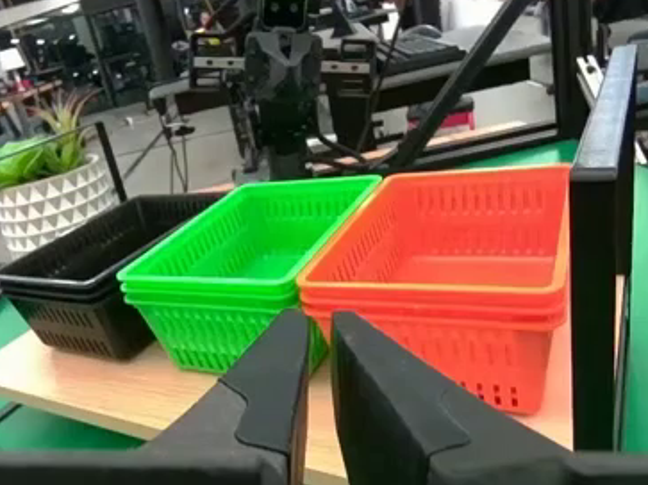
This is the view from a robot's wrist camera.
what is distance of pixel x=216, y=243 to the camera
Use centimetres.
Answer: Approximately 41.3 cm
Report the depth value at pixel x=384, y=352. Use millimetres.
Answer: Approximately 87 mm
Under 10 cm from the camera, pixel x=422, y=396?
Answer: Yes
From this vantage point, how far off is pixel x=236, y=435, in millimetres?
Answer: Approximately 62 mm
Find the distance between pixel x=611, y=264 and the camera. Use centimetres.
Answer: Approximately 17.5 cm
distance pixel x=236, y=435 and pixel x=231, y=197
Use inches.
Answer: Approximately 14.9 in
